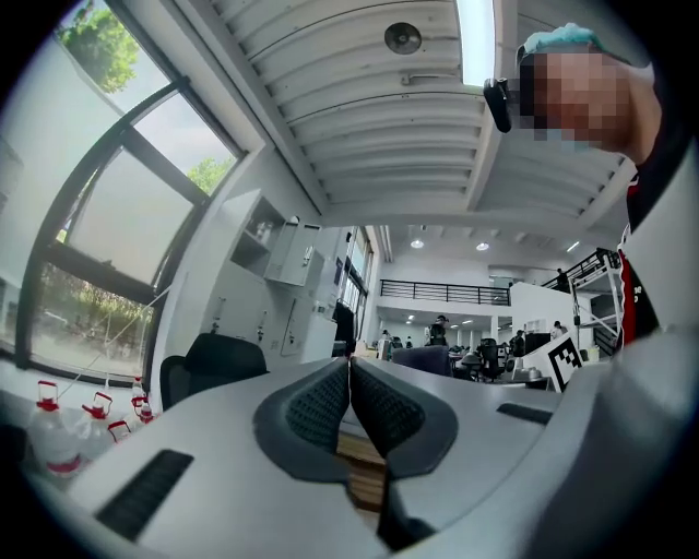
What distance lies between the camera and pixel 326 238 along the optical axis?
2674mm

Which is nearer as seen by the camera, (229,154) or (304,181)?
(229,154)

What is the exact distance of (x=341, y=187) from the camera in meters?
2.106

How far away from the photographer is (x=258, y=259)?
1049 mm

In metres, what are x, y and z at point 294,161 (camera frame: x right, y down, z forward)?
(-0.605, -1.280, 1.546)

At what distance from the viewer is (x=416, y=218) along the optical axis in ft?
6.663

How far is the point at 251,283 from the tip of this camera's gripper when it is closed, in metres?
0.941

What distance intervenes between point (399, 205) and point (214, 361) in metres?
2.351

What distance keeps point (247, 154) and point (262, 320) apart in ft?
5.472

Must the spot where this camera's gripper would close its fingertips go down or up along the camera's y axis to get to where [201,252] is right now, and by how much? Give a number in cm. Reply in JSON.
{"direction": "up", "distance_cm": 20.6}

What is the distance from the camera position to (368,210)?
2.190 metres

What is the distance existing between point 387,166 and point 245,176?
148.5 cm

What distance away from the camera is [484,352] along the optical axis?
311.1 cm

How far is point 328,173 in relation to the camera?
190.0cm

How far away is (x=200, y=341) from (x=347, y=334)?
295.1cm

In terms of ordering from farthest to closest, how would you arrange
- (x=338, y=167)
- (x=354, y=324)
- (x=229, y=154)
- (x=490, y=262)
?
(x=490, y=262) > (x=354, y=324) > (x=338, y=167) > (x=229, y=154)

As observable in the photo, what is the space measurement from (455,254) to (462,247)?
17.23 inches

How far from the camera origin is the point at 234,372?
1.972 feet

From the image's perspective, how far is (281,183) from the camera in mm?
1578

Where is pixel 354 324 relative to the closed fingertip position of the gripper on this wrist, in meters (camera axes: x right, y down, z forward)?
(0.094, 0.971, 3.399)

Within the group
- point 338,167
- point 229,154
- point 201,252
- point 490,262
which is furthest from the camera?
point 490,262

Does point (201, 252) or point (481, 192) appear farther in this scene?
point (481, 192)

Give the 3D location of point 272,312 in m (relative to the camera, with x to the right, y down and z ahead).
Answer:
(-0.512, 0.234, 1.030)

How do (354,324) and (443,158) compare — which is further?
(354,324)

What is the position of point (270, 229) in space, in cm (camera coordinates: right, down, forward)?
(-56.6, -34.2, 109.2)

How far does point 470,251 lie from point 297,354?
22.848 feet

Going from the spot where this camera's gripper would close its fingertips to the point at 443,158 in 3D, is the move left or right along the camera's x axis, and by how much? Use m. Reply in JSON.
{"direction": "right", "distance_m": 1.003}
